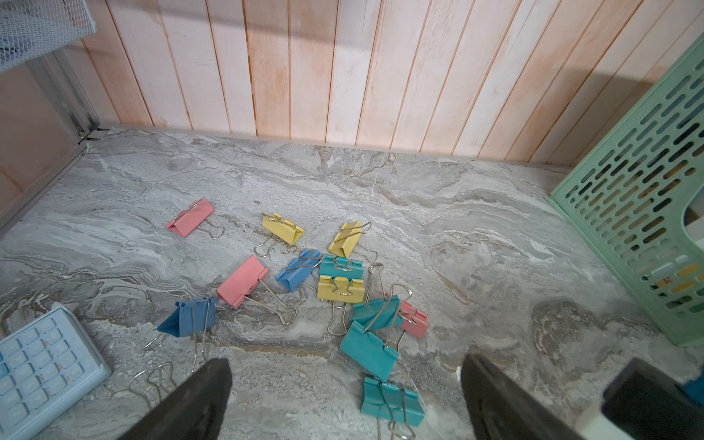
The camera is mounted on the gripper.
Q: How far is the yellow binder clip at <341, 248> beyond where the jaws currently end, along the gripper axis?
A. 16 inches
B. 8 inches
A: B
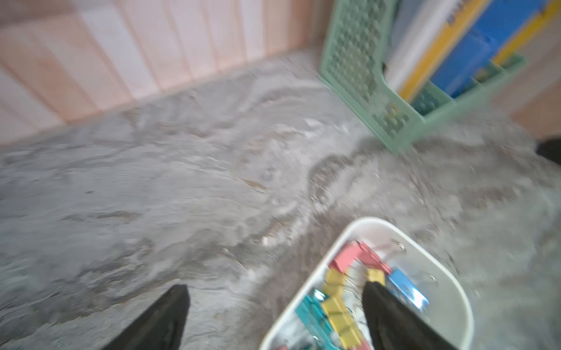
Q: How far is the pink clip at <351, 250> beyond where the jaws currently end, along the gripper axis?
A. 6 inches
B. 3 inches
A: A
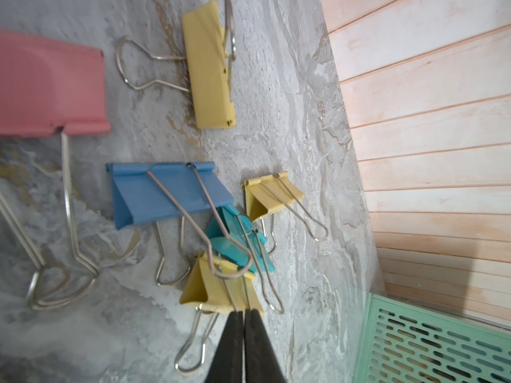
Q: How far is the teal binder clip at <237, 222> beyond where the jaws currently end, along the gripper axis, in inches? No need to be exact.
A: 2 inches.
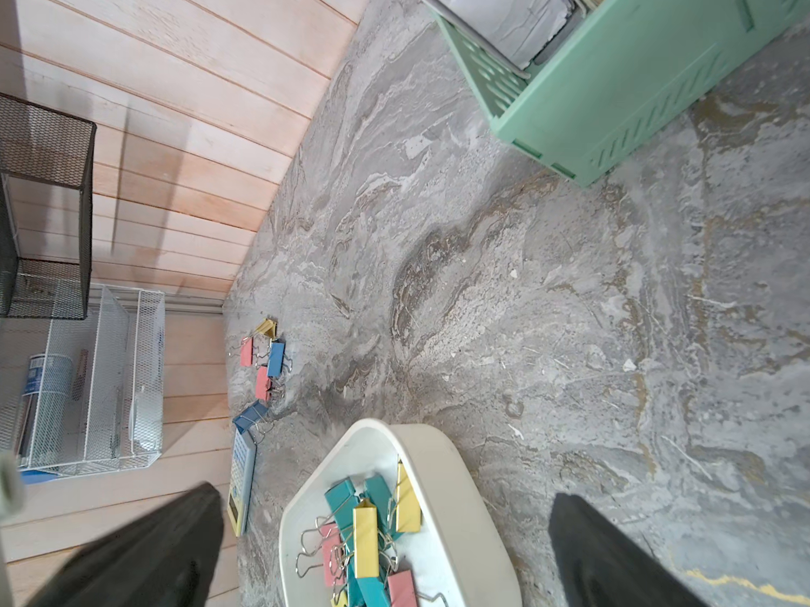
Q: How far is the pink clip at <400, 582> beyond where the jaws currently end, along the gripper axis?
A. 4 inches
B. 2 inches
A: A
